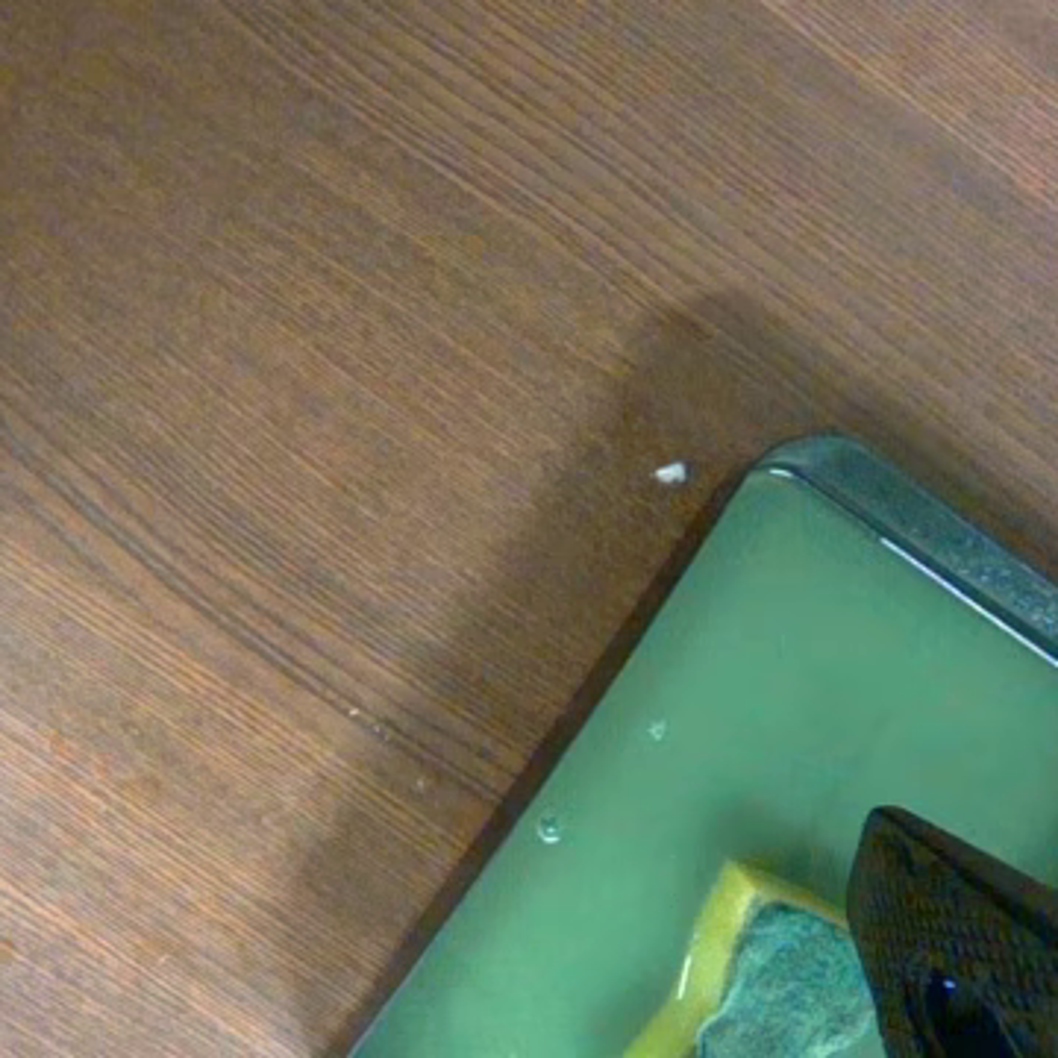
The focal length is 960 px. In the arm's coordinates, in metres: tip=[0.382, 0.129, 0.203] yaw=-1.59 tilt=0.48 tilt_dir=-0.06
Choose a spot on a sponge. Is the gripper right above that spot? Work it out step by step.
Sponge: pixel (771, 997)
Spot straight below the gripper: (371, 652)
Error right in the image ≈ 0.120 m
Error up in the image ≈ -0.100 m
Image right, in the arm's axes = (cos(yaw), sin(yaw)) = (cos(-1.59), sin(-1.59)) = (-0.019, -1.000)
Image up, in the arm's axes = (-sin(yaw), cos(yaw)) = (1.000, -0.019)
Move = error right × image right + error up × image up = 0.120 × (-0.019, -1.000) + (-0.100) × (1.000, -0.019) = (-0.102, -0.118) m
Target = tip + move = (0.382, 0.129) + (-0.102, -0.118) = (0.280, 0.011) m
Length of the move = √((-0.102)² + (-0.118)²) = 0.156 m
Lined up (within 0.02 m)? 0.156 ≥ 0.02, so no
